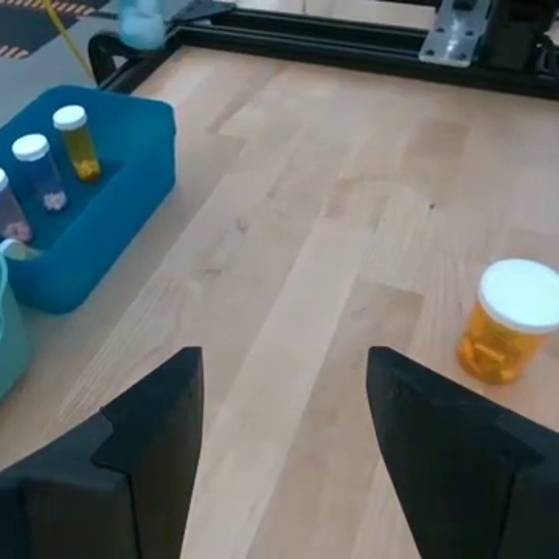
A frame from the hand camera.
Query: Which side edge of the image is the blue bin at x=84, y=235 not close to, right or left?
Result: right
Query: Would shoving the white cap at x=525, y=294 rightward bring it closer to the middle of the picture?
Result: no
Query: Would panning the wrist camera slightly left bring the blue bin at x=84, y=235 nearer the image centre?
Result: yes
